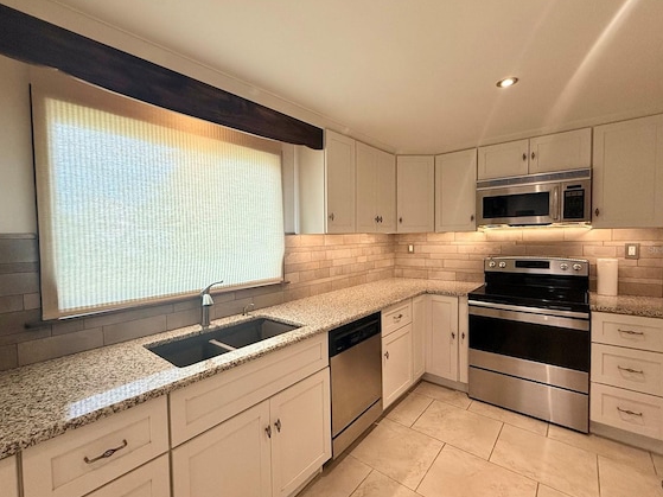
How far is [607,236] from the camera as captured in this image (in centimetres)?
267

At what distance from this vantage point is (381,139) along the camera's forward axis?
2.81 meters

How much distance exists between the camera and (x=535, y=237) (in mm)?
2941

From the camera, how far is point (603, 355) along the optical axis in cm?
225

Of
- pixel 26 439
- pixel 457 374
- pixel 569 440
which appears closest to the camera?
pixel 26 439

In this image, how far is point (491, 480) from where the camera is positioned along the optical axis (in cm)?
187

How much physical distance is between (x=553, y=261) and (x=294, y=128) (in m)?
2.47

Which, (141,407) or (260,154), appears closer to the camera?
(141,407)

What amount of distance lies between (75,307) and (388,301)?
1939 mm

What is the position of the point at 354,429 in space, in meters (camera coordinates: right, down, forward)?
(0.14, 1.23, 2.08)

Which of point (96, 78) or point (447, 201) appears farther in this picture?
point (447, 201)

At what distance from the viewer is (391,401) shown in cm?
249

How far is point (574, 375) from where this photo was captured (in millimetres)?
2329

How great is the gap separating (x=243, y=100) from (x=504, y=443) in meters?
2.83

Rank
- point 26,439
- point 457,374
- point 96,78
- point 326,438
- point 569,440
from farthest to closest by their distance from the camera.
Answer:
point 457,374 > point 569,440 > point 326,438 > point 96,78 > point 26,439

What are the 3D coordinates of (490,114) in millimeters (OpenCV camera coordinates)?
(1138, -969, 2294)

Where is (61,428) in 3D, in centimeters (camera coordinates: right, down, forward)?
(-77, 51, 82)

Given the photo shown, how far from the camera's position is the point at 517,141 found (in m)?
2.79

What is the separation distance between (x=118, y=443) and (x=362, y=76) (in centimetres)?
196

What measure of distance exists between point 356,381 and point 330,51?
6.38ft

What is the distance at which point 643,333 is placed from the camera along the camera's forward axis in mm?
2137

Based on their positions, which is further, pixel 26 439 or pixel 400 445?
pixel 400 445

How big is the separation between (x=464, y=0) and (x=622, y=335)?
7.67 feet
